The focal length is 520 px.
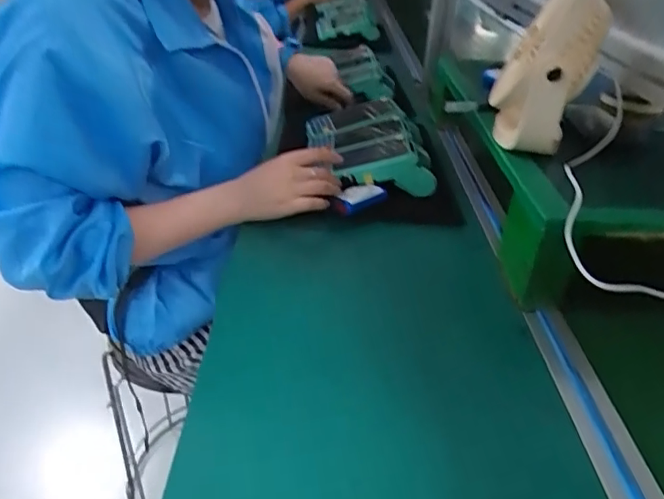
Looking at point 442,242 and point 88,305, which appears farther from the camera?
point 88,305

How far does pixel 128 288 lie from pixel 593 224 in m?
0.534

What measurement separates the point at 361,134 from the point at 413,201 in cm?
13.0

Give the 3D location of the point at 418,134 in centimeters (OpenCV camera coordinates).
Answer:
(12.4, -16.5, 74.4)

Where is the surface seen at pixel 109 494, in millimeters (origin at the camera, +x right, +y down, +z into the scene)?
(-996, 1099, 2379)

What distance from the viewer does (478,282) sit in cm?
62.8

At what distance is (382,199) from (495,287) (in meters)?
0.170

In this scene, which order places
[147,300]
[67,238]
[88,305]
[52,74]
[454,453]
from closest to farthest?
[52,74] < [67,238] < [454,453] < [147,300] < [88,305]

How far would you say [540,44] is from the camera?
464mm

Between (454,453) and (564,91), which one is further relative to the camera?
(454,453)

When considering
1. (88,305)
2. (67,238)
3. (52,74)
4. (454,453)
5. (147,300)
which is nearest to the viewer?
(52,74)

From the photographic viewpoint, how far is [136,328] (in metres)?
0.696

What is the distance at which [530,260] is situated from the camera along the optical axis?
0.478 m

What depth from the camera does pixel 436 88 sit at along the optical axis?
0.862m

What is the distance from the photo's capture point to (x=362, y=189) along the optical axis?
2.063ft

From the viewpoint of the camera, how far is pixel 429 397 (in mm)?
623

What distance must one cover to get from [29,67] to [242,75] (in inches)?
9.15

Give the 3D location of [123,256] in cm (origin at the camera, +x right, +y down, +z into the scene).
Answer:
(-22.2, 0.7, 56.1)

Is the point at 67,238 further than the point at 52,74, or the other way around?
the point at 67,238

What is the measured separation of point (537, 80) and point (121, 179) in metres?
0.422

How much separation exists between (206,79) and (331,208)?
199mm

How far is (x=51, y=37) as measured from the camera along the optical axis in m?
0.431

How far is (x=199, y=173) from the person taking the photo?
0.648 m
